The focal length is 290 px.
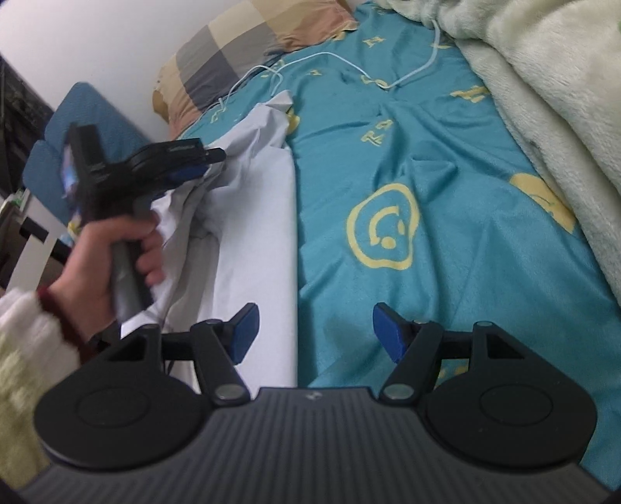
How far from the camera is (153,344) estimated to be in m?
0.067

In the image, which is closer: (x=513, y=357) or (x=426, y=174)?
(x=513, y=357)

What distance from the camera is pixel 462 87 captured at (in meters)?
0.296

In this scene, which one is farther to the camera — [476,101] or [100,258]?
[476,101]

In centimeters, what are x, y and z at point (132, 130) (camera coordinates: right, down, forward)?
(-84.5, -51.0, 105.9)

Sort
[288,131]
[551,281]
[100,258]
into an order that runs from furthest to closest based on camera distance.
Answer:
[288,131], [100,258], [551,281]

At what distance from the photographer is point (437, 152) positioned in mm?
263

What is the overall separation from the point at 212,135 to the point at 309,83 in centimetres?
26.6

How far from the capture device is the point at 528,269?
6.37 inches

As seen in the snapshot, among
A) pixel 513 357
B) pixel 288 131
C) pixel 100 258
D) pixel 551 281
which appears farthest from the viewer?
pixel 288 131

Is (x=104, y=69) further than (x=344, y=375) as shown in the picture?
Yes

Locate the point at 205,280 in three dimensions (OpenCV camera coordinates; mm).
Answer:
(-129, 44, 318)

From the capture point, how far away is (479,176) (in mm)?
219

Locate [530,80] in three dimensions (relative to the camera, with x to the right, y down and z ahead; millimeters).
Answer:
(150, -114, 137)

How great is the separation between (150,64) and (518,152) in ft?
4.207

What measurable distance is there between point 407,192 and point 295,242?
10.9 centimetres

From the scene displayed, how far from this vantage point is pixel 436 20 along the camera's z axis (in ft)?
1.010

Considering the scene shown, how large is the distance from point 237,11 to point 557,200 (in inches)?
40.83

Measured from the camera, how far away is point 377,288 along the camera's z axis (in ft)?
0.683

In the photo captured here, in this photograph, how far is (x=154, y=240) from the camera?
0.734ft

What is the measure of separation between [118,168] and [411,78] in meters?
0.392

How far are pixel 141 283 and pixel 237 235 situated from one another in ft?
0.406

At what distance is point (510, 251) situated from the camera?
17.5 cm
